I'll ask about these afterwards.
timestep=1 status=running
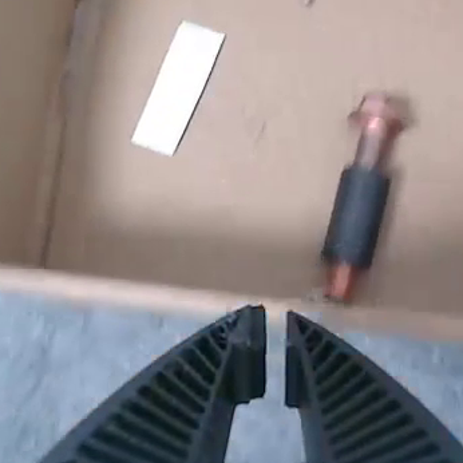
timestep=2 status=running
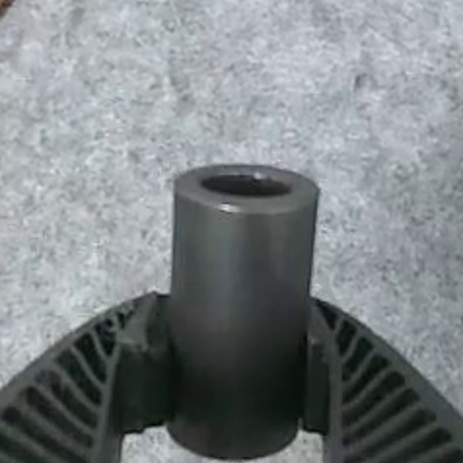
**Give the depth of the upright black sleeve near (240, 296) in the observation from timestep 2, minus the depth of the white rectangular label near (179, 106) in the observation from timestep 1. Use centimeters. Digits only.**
-11.3

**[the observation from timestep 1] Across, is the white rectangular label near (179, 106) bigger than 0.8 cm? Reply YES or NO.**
YES

